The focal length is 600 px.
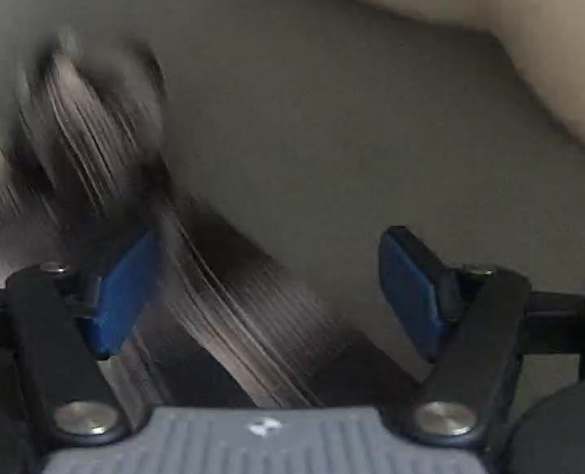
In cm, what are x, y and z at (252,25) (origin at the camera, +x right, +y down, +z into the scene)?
(-1.7, -9.1, 25.0)

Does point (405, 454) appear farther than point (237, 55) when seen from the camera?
No

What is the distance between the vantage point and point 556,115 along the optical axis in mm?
192

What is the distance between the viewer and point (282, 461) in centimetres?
5.7

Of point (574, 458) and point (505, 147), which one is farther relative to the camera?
point (505, 147)

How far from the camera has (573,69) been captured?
18.4cm

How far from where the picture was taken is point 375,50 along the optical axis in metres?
0.226

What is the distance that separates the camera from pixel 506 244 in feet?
0.594

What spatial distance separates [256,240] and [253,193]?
0.060 ft

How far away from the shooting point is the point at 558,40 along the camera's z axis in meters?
0.185

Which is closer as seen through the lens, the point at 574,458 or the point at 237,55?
the point at 574,458

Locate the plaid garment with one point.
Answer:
(238,316)

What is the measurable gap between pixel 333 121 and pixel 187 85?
0.069 metres

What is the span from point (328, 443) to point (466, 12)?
0.624 ft

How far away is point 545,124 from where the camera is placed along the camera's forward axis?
0.194 m

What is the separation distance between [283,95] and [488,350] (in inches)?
6.74

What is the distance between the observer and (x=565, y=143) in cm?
18.8

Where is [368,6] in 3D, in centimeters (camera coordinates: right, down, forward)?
(3.2, -9.5, 23.7)
